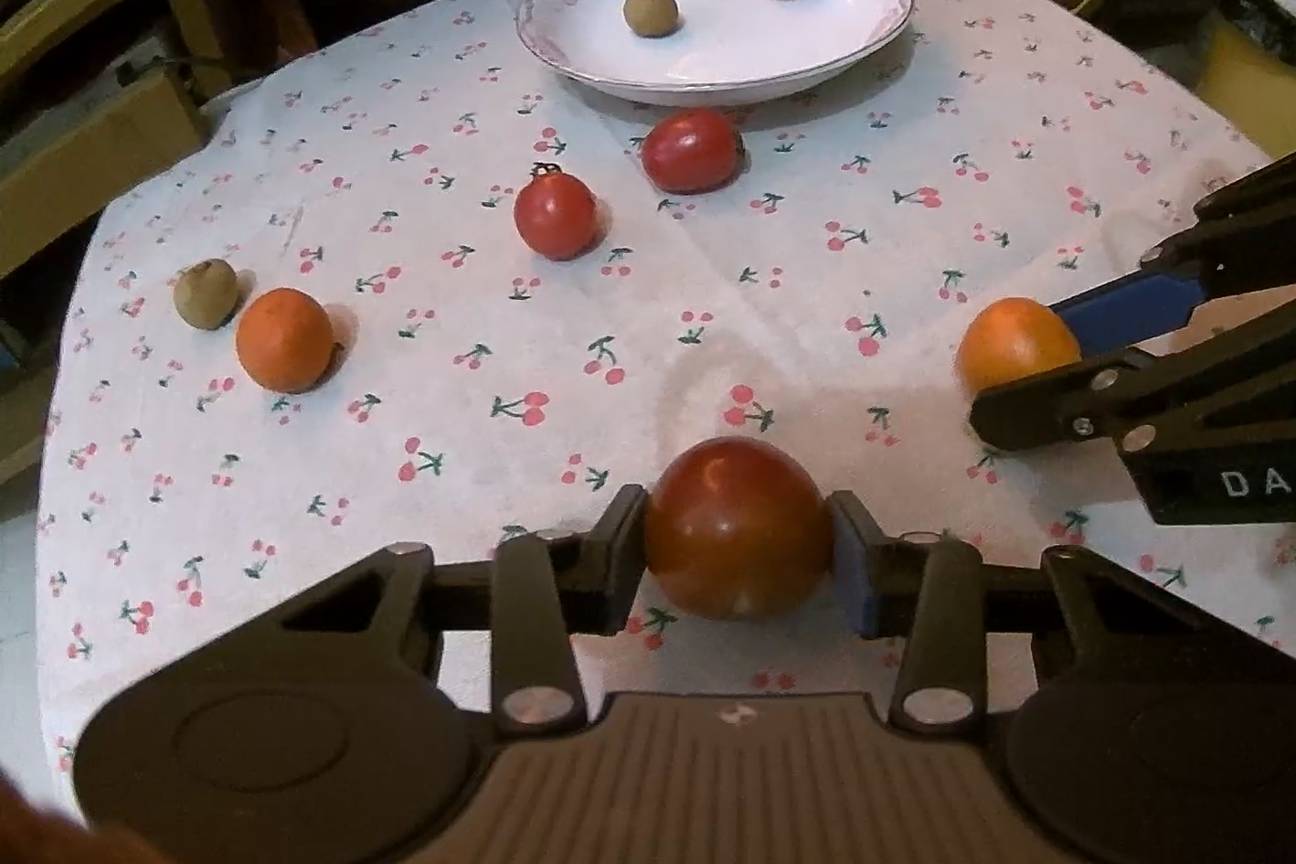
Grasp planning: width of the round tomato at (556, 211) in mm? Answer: About 32 mm
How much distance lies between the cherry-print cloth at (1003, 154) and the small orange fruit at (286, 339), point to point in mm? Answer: About 272 mm
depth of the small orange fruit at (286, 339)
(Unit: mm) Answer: About 183 mm
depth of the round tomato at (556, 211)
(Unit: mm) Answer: About 217 mm
